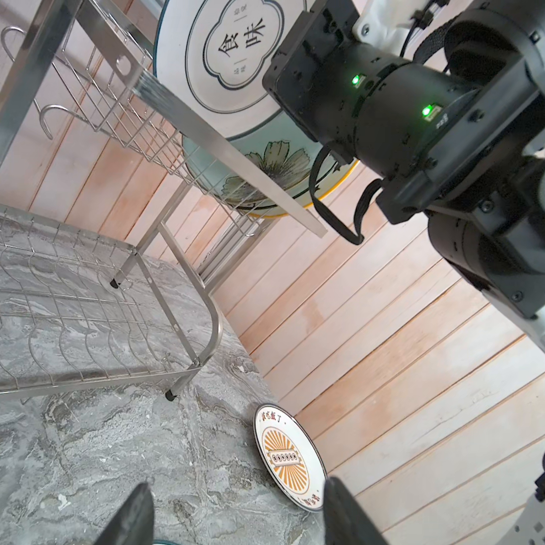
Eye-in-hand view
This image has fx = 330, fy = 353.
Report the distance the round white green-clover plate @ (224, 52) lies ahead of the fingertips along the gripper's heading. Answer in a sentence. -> Only counting the approach direction, the round white green-clover plate @ (224, 52) is forward of the fingertip plane by 320 millimeters.
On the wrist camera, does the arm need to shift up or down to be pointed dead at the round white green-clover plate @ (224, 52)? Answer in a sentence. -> In the camera picture, the vertical way to aim at the round white green-clover plate @ (224, 52) is up.
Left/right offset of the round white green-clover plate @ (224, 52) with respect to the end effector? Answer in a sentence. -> The sideways correction needed to align the end effector with the round white green-clover plate @ (224, 52) is 14 millimeters to the left.
